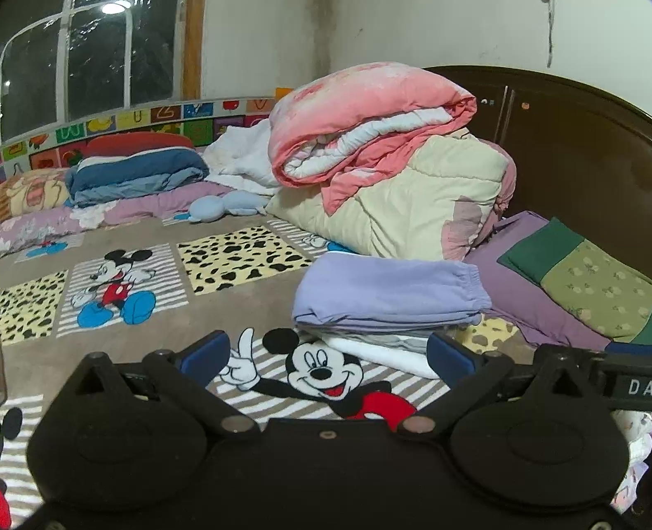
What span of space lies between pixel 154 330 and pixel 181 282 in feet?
0.51

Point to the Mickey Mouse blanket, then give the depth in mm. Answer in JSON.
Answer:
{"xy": [133, 286], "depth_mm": 571}

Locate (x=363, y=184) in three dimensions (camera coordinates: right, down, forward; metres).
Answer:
(0.090, -0.196, 0.724)

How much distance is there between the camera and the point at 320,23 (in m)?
1.40

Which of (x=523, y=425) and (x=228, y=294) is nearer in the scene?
(x=523, y=425)

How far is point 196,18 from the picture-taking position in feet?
3.56

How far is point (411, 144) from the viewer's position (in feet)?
2.35

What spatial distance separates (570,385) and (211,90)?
5.593ft

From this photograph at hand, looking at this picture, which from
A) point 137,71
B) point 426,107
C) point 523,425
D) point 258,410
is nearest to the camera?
point 523,425

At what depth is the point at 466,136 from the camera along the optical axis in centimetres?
69.2

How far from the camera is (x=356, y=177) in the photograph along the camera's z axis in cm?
73.0

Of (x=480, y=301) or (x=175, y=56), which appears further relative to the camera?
(x=175, y=56)

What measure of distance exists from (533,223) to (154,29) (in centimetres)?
179.9

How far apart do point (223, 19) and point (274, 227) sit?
1.26m

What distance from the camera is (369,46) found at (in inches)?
47.35

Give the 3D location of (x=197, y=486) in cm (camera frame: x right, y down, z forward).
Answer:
(-2.3, 3.9, 4.1)

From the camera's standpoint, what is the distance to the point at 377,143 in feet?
2.38

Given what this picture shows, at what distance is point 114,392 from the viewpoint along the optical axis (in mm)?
62
